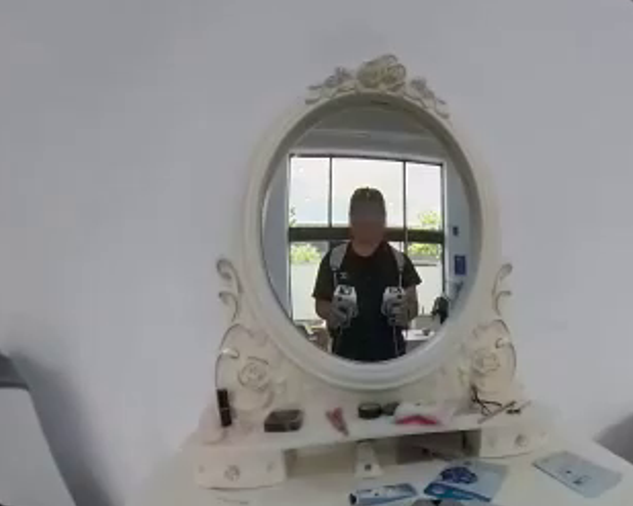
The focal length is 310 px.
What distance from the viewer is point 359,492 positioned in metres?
0.392

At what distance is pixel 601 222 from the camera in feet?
2.020

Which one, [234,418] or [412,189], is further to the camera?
[412,189]

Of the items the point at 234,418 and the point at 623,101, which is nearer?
the point at 234,418

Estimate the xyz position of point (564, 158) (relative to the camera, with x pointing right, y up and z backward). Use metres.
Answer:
(0.593, 0.291, -0.644)

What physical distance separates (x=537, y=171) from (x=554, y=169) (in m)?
0.055

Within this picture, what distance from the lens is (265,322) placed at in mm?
624

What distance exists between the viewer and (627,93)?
2.234ft

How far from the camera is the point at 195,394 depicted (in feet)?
2.019

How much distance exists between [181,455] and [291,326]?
1.246 ft

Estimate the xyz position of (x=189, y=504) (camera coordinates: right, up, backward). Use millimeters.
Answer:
(-256, -396, -433)

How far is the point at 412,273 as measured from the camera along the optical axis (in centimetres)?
64.4

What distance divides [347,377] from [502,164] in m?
0.595

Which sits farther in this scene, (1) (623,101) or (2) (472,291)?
(1) (623,101)

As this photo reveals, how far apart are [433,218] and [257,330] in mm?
434

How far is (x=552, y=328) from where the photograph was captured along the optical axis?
0.579 meters

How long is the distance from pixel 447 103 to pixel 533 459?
0.806 m

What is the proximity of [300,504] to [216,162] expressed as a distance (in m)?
0.652

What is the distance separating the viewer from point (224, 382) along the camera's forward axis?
608 millimetres

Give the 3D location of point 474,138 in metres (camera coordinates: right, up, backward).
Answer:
(0.331, 0.280, -0.655)

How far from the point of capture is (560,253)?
1.994 feet
